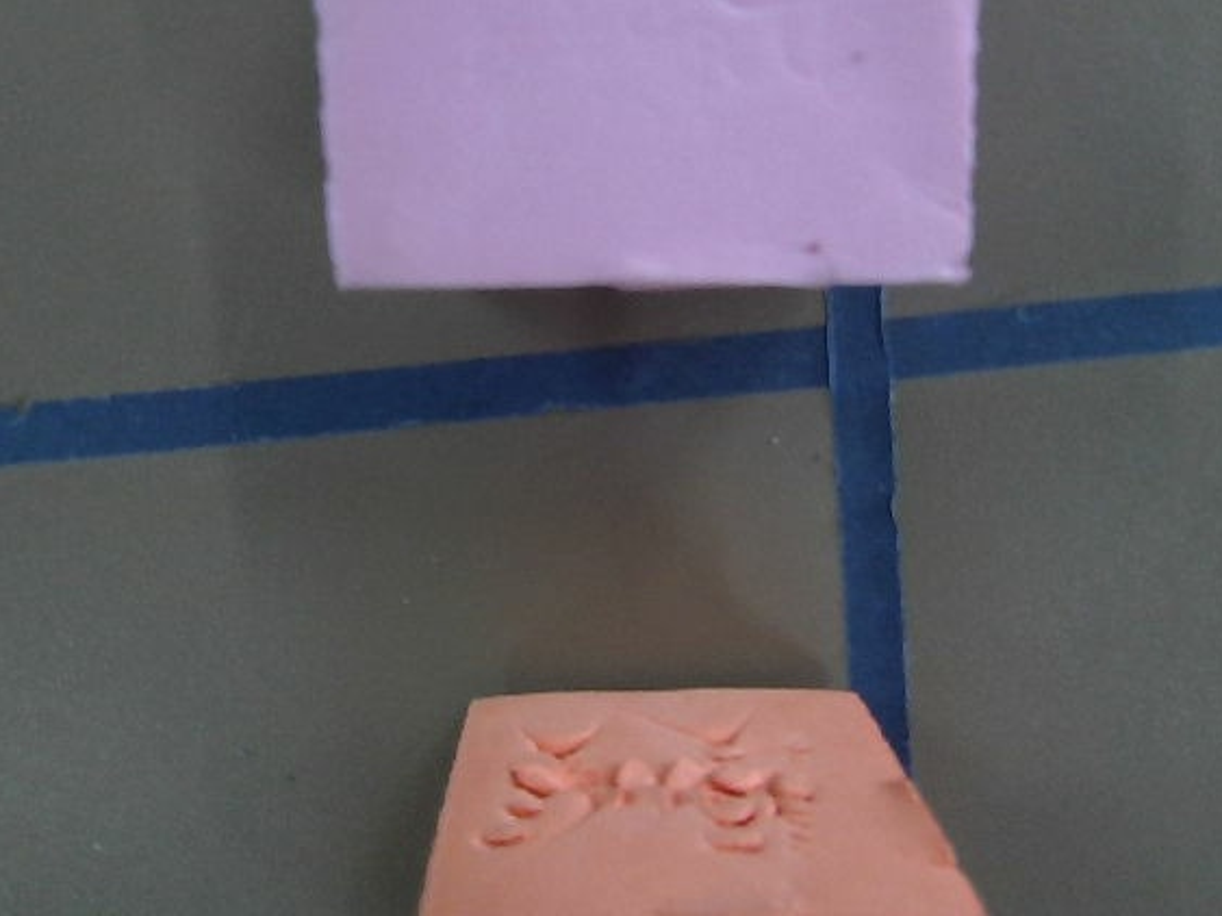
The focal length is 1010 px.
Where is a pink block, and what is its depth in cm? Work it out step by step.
Location: (650, 70)
Endpoints: (322, 81), (975, 81)
Size in pixels = 975 - 322 = 653 px
True size ≈ 6.2 cm
Distance = focal length * true size / size in pixels = 1010 * 6.2 / 653 = 9.6 cm
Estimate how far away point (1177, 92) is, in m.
0.154
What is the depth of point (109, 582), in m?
0.163
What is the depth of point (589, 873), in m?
0.113
